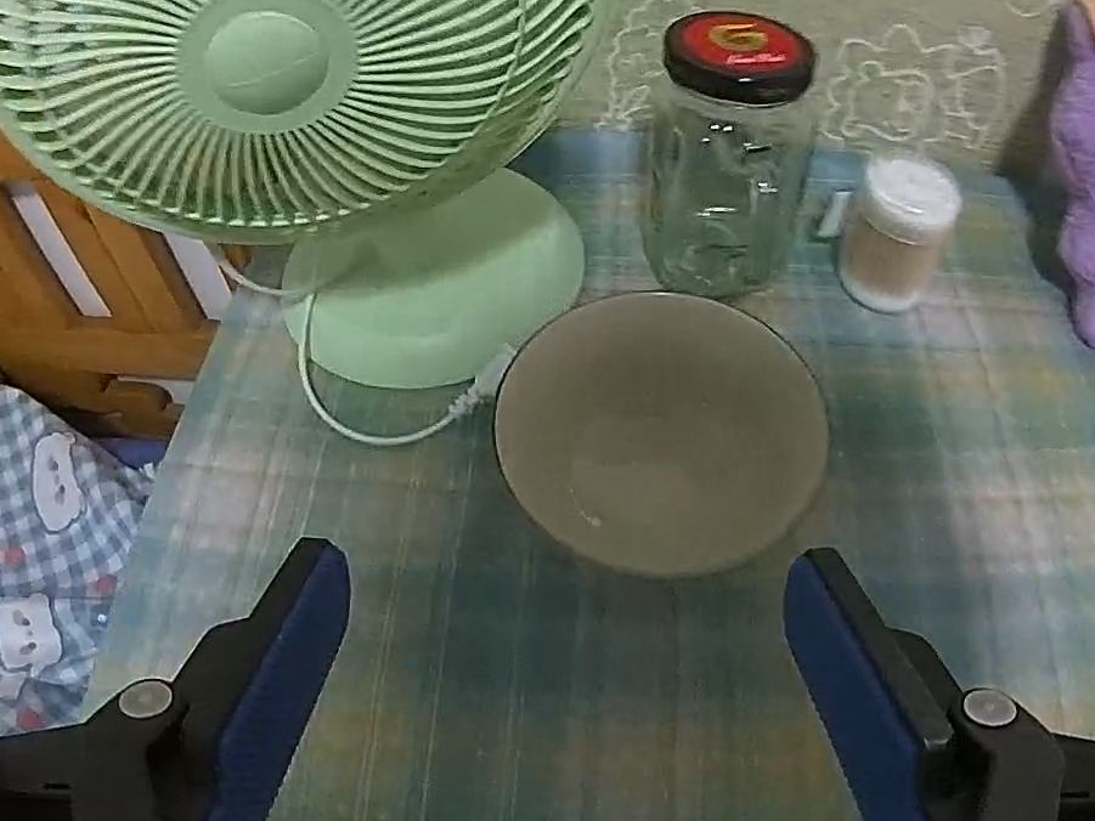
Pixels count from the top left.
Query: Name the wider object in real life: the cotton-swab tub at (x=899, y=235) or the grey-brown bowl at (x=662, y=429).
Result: the grey-brown bowl
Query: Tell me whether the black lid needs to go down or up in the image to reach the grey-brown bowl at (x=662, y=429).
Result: down
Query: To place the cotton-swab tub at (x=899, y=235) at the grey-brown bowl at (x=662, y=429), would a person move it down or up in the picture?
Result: down
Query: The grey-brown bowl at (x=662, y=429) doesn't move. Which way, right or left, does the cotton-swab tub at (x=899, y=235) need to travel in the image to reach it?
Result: left
